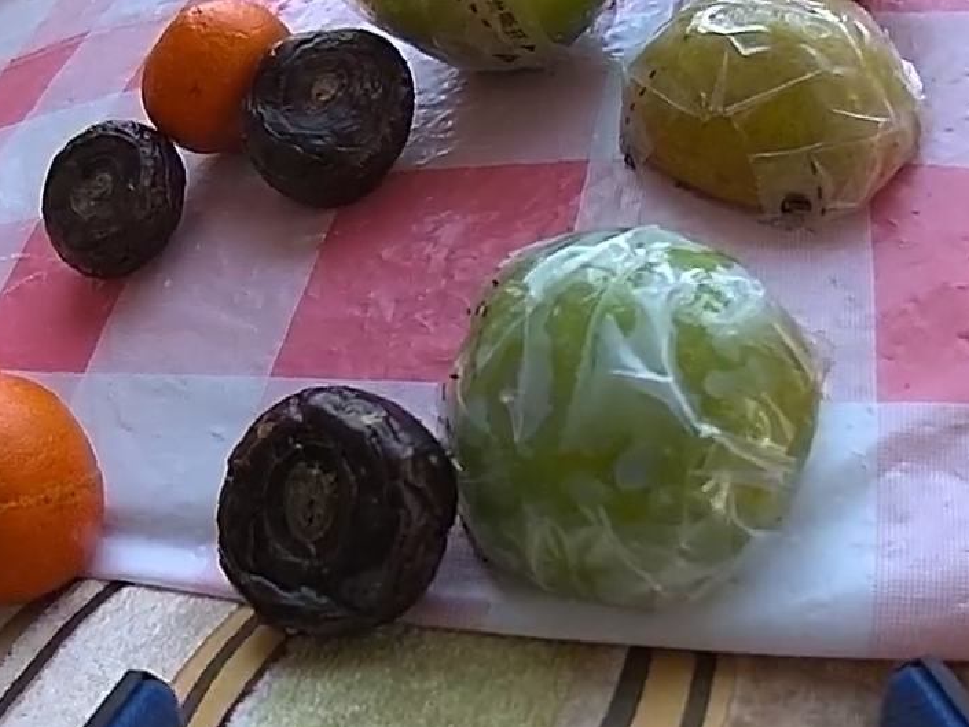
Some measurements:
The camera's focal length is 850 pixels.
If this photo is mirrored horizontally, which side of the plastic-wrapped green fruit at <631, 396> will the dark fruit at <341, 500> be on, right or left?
right
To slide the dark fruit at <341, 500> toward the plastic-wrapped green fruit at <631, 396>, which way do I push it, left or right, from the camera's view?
right
